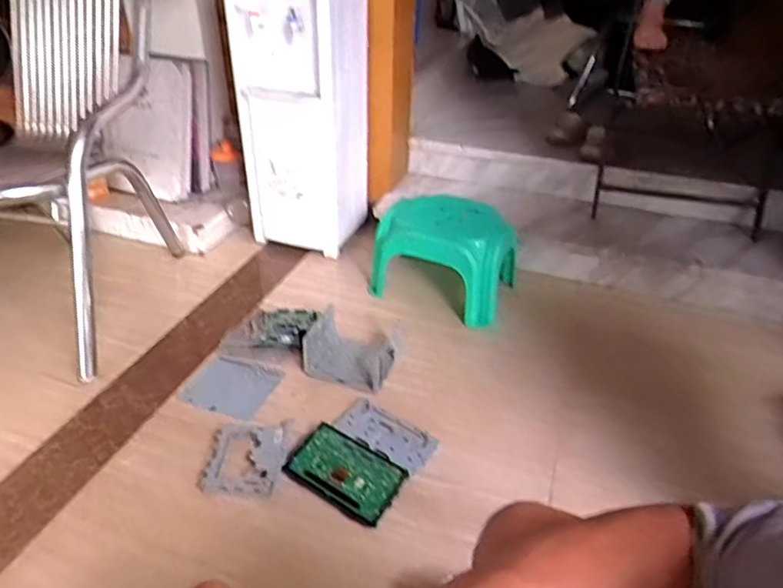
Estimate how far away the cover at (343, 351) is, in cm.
122.8
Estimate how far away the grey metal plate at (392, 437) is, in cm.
108.2
